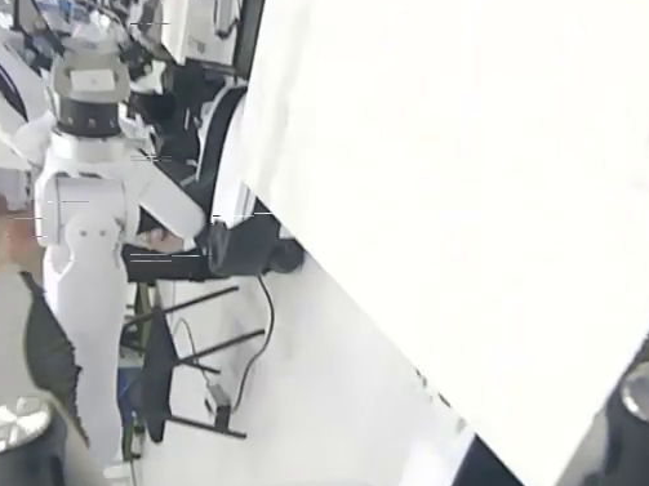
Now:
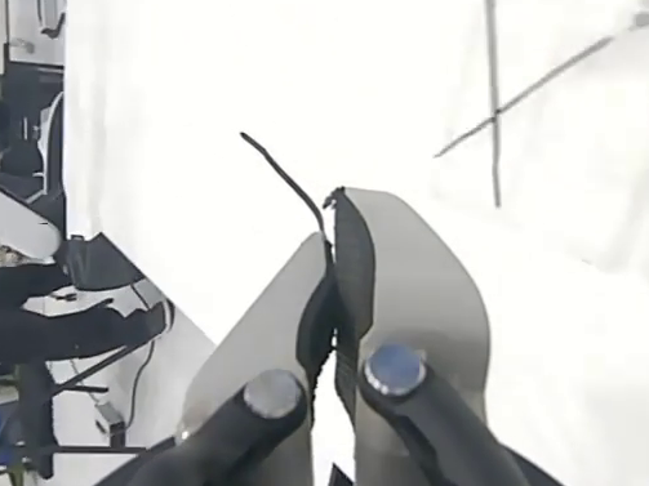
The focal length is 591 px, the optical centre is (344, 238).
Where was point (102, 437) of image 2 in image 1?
[208, 416]
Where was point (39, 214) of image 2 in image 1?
[189, 197]
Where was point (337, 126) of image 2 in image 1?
[585, 108]
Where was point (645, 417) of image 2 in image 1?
out of view
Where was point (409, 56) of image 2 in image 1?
out of view
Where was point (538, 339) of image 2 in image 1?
out of view
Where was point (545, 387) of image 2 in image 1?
out of view
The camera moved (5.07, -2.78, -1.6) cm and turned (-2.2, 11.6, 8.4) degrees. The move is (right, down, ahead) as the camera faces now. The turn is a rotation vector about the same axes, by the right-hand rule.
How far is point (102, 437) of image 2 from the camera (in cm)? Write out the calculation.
Same point in image 1: (208, 416)
Lens distortion: too large to triangulate
Depth: about 315.8 cm
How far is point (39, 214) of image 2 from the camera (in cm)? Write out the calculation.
Same point in image 1: (189, 197)
Lens distortion: too large to triangulate
Depth: about 194.7 cm
